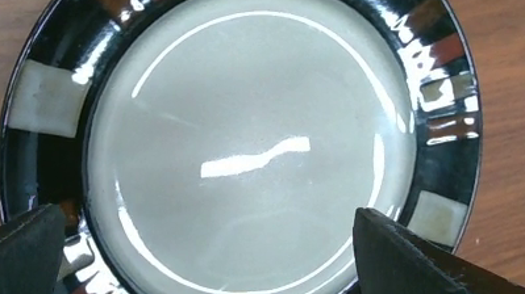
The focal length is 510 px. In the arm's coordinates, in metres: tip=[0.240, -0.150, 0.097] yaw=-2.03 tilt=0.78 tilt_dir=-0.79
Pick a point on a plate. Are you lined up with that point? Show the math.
Plate: pixel (249, 74)
Where the gripper would land if lowered straight down: (158, 170)
Error right in the image ≈ 0.040 m
Error up in the image ≈ 0.041 m
Image right, in the arm's axes = (cos(yaw), sin(yaw)) = (cos(-2.03), sin(-2.03)) = (-0.443, -0.896)
Image up, in the arm's axes = (-sin(yaw), cos(yaw)) = (0.896, -0.443)
Move = error right * image right + error up * image up = 0.040 * (-0.443, -0.896) + 0.041 * (0.896, -0.443) = (0.019, -0.054) m
Goal = tip + move = (0.240, -0.150) + (0.019, -0.054) = (0.259, -0.204) m
Length of the move = sqrt(0.019^2 + (-0.054)^2) = 0.057 m
Lined up (within 0.02 m)? 0.057 >= 0.02, so no
